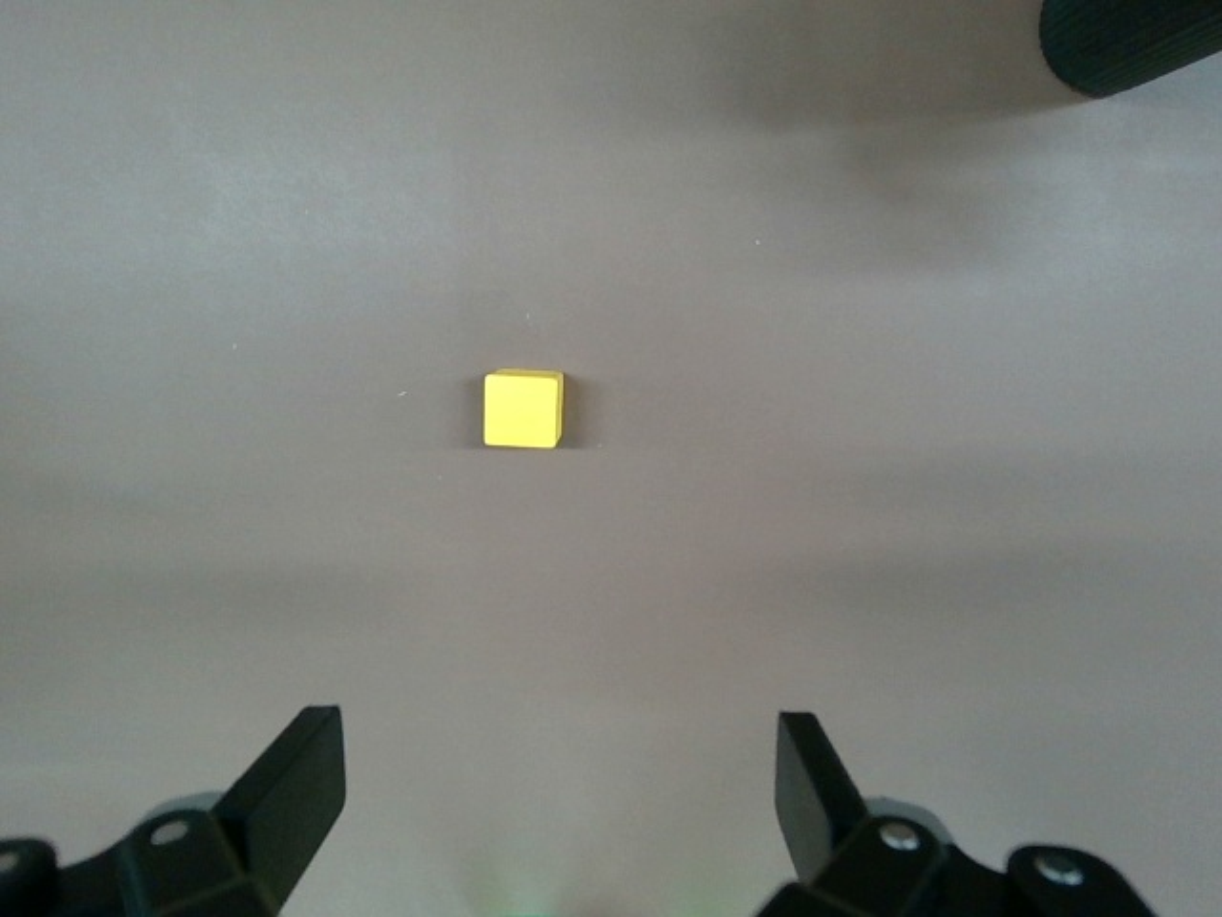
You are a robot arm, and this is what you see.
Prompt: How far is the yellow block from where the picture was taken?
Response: The camera sees the yellow block at a depth of 20.1 in.

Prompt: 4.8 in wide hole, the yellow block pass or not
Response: Yes.

